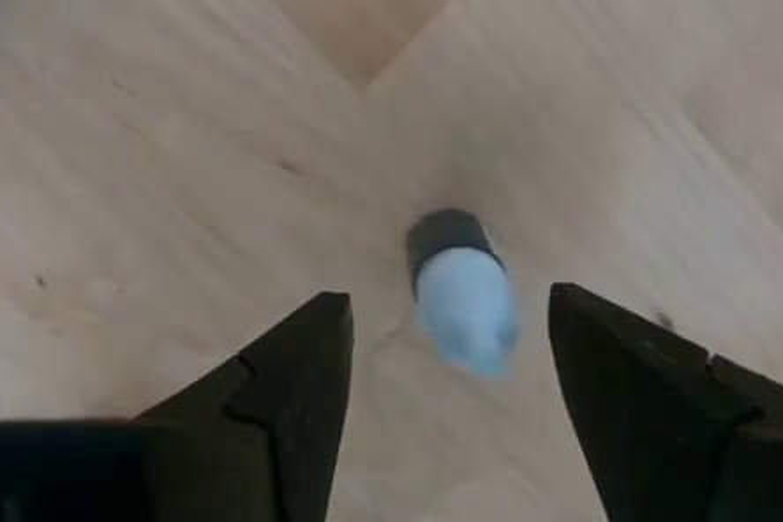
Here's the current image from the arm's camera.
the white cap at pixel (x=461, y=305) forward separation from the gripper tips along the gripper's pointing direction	0.006 m
